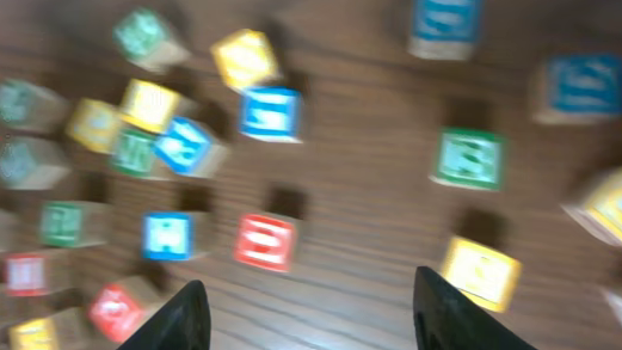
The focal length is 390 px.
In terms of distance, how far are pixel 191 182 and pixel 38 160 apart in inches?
4.65

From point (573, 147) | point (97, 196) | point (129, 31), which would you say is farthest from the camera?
point (97, 196)

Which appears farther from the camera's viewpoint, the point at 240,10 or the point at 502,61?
the point at 240,10

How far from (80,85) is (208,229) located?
6.51 inches

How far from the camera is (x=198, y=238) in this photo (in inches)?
10.27

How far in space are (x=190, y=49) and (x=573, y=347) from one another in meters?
0.316

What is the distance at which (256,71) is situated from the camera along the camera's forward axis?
24.5 cm

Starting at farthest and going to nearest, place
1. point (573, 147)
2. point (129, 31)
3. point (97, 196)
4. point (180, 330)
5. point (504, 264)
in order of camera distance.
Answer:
1. point (97, 196)
2. point (129, 31)
3. point (573, 147)
4. point (504, 264)
5. point (180, 330)

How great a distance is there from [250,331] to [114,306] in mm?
93

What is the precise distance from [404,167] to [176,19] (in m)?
0.206

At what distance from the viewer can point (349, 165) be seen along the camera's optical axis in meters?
0.259

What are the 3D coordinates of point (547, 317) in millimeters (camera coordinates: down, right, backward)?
(83, 138, -230)

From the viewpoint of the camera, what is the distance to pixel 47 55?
318 mm

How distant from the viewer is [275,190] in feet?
0.883

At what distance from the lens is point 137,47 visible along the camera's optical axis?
264 millimetres

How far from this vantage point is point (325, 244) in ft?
0.853

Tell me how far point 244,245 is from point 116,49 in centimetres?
19.6

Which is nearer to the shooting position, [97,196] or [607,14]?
[607,14]

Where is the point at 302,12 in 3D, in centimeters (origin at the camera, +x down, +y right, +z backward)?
(-11.6, -0.6, -27.2)

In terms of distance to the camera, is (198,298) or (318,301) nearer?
(198,298)

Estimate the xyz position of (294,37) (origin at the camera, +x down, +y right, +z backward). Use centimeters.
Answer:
(-9.8, -1.2, -27.2)

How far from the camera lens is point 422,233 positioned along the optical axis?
0.247m

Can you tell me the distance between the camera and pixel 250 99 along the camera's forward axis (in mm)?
245
